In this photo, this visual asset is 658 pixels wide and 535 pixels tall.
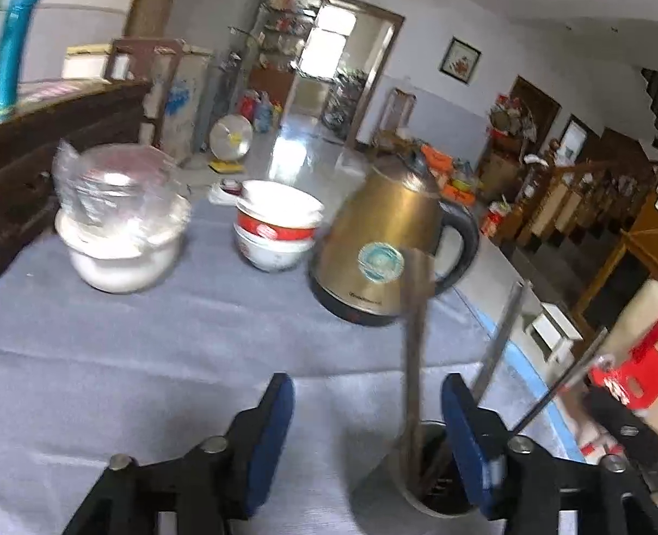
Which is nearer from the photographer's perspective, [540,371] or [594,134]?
[540,371]

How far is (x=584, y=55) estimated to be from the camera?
129.13 inches

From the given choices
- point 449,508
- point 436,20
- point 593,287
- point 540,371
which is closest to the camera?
point 449,508

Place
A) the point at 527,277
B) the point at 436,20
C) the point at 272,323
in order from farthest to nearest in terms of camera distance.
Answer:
the point at 436,20, the point at 527,277, the point at 272,323

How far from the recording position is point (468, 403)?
0.310 feet

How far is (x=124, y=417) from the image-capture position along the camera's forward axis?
245mm

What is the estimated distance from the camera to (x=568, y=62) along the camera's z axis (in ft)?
11.315

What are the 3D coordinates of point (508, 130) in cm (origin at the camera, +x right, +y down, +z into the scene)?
(262.9, -213.9, 422.6)

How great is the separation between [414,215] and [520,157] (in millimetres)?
5121

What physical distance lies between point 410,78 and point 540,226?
2618 millimetres

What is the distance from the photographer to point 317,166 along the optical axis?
3.308m

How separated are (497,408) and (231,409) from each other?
34.3 cm

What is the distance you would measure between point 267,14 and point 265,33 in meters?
0.341

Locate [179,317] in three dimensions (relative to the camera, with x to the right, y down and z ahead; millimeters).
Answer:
(-180, 56, 369)

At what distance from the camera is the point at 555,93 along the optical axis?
149.79 inches

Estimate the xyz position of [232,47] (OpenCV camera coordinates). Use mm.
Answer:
(-839, -1815, 2238)

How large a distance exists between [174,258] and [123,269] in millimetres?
92

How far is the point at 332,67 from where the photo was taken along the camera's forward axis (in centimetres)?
408.2

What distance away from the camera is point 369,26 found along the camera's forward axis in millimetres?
3633

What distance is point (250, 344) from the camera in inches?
14.58

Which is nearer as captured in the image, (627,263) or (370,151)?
(627,263)

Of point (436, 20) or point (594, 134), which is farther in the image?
point (594, 134)

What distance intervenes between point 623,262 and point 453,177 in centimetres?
270.6
